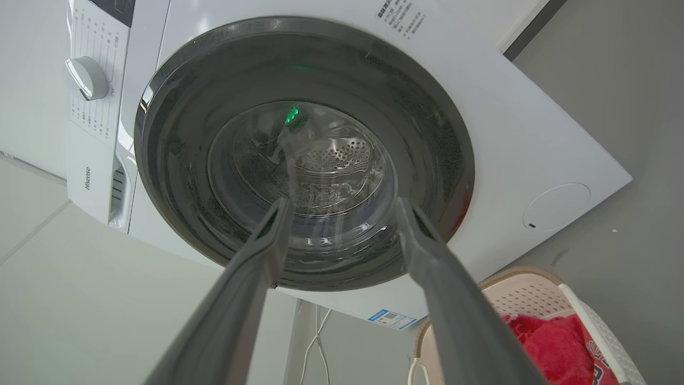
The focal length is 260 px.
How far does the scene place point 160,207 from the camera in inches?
16.53

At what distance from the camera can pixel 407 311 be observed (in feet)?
2.145

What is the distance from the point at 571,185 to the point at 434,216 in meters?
0.247

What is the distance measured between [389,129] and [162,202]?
1.210 ft

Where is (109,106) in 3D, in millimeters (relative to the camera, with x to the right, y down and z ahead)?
(-335, -119, 371)

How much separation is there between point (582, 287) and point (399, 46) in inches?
19.95

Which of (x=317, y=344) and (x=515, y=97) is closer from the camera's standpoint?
(x=515, y=97)

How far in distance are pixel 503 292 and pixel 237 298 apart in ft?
1.638

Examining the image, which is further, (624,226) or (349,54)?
(624,226)

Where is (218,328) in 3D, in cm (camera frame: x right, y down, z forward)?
(-2.9, 3.4, 6.2)

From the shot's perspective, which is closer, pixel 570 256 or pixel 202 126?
pixel 202 126

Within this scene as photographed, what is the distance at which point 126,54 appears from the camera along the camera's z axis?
1.090ft

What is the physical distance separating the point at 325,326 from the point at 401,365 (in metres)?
0.563

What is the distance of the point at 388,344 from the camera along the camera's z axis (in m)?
0.804

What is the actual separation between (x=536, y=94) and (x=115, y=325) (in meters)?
1.499

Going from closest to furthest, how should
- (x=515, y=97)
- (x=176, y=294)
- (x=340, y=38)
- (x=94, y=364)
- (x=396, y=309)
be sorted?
(x=340, y=38) < (x=515, y=97) < (x=396, y=309) < (x=94, y=364) < (x=176, y=294)

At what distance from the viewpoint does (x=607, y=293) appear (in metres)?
0.400

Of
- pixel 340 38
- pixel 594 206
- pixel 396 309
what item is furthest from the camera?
pixel 396 309

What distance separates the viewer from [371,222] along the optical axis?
48.5 centimetres

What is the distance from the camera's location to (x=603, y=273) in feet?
1.366

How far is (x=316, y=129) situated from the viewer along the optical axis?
1.337ft

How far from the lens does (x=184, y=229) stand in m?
0.450

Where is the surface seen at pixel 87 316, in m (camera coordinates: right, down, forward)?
(-0.972, 0.498, 0.964)
